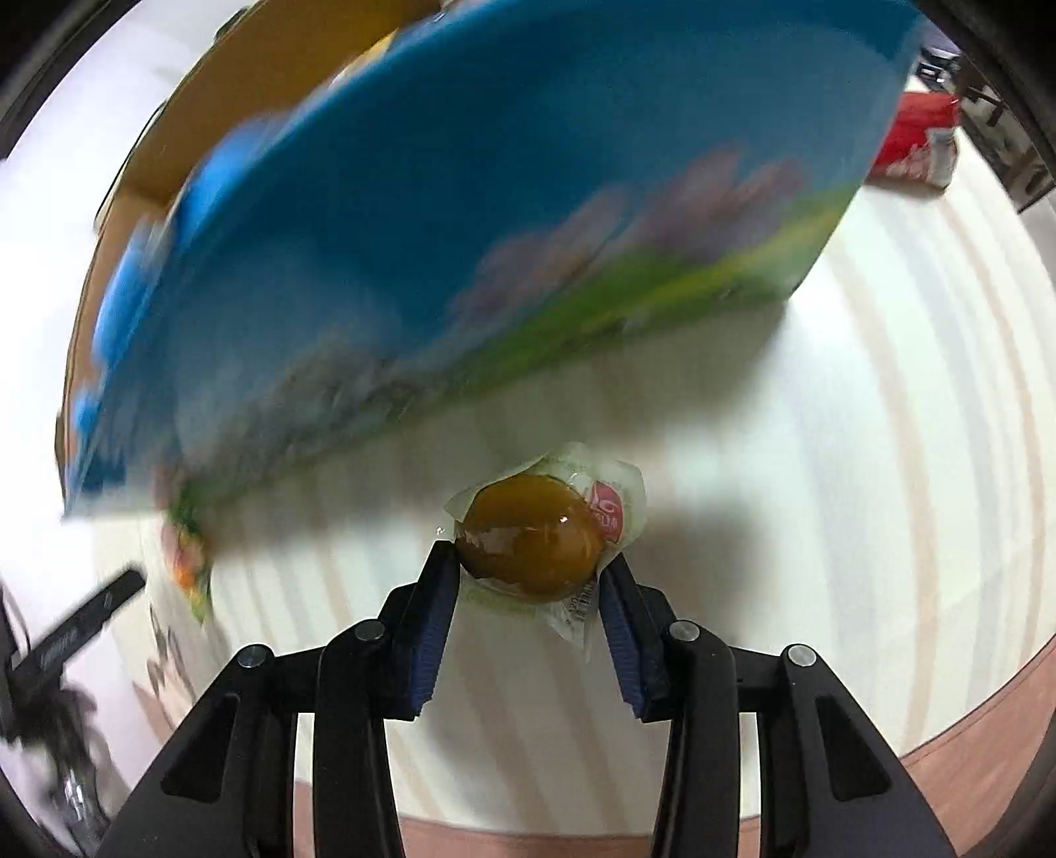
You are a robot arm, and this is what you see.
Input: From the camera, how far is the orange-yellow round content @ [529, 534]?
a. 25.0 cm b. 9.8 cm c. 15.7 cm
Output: b
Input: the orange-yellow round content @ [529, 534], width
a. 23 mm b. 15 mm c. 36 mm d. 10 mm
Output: c
